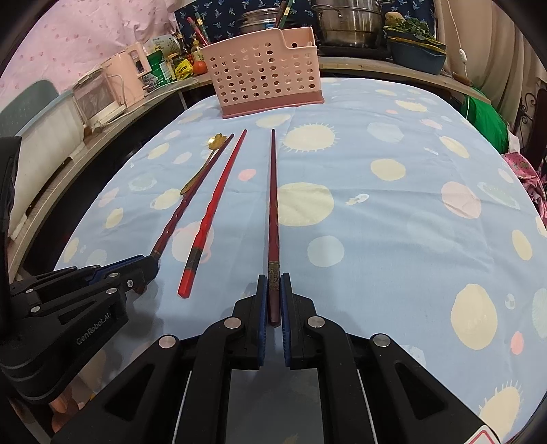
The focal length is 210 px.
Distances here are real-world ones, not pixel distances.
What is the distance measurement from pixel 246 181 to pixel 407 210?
14.9 cm

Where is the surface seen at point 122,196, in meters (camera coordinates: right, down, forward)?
(-0.224, -0.049, 0.250)

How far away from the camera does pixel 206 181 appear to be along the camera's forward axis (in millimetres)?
219

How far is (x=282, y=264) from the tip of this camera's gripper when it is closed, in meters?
0.017

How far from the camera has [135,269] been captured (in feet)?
0.404

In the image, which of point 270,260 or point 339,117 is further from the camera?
point 339,117

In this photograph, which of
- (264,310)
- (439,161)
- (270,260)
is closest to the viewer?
(264,310)

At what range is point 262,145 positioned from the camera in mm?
243

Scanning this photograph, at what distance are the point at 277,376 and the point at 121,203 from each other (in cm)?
28.3

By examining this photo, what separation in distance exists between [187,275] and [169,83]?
2.662 ft

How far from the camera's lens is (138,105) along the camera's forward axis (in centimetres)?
47.7

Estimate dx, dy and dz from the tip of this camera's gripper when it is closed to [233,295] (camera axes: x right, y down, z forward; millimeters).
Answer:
(-28, 6, 2)

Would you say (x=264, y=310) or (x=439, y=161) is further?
(x=439, y=161)

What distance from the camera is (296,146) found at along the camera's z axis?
0.744 feet

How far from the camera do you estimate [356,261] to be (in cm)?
12.9

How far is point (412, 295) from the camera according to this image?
4.16 inches

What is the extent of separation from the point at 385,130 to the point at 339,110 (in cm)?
8.9

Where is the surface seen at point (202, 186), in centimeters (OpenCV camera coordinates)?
(-7.8, -4.6, 21.5)

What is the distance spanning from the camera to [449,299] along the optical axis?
0.314ft

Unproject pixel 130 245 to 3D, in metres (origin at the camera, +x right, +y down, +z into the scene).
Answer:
(-0.149, 0.017, 0.181)

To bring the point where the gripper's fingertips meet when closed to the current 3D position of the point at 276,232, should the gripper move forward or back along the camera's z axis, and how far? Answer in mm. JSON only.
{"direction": "forward", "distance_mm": 25}

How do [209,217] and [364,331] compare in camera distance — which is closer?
[364,331]

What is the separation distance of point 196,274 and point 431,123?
1.205ft

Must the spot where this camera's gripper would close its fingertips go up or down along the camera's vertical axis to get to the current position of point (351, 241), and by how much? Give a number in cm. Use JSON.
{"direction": "up", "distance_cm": 2.8}

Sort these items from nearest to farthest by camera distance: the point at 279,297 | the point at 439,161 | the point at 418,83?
the point at 279,297
the point at 439,161
the point at 418,83

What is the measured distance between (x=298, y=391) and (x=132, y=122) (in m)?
0.649

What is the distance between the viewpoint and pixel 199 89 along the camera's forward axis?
671mm
